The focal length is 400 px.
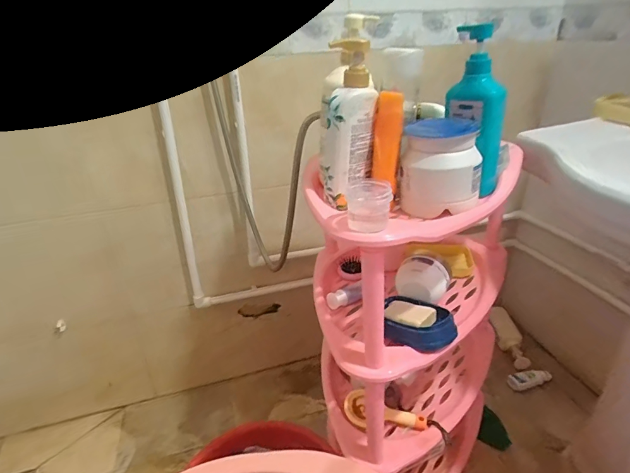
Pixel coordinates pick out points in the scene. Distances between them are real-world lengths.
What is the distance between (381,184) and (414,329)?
24.1 centimetres

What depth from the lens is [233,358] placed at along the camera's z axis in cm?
113.2

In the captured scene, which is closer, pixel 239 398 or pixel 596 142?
pixel 596 142

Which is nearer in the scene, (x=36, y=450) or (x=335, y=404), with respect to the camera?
(x=335, y=404)

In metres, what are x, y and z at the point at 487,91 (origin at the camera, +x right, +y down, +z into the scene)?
(0.232, -0.195, 0.536)

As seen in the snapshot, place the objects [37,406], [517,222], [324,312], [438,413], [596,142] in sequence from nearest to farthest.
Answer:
[324,312], [438,413], [596,142], [37,406], [517,222]

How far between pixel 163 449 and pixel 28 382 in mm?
371

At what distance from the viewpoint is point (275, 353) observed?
1.160 metres

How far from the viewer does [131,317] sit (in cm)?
101.0

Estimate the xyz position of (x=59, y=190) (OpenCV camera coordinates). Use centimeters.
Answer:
(-52.9, -9.5, 82.4)

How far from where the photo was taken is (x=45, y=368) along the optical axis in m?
0.975

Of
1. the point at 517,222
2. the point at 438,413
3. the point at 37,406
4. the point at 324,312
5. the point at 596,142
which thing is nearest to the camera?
the point at 324,312

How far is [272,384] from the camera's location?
1.161 m

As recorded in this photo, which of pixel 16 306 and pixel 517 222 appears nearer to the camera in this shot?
pixel 16 306

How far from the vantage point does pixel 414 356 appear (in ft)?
1.887

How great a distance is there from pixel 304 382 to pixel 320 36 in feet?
3.008

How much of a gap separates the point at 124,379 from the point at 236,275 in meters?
0.417

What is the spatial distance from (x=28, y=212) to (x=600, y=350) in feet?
4.893

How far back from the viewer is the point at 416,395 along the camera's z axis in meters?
0.804

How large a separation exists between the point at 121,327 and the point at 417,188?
84.0cm

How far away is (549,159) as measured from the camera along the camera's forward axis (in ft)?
2.113

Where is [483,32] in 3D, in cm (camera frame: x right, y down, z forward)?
(22.2, -26.9, 52.6)

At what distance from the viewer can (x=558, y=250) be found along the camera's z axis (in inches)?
43.23
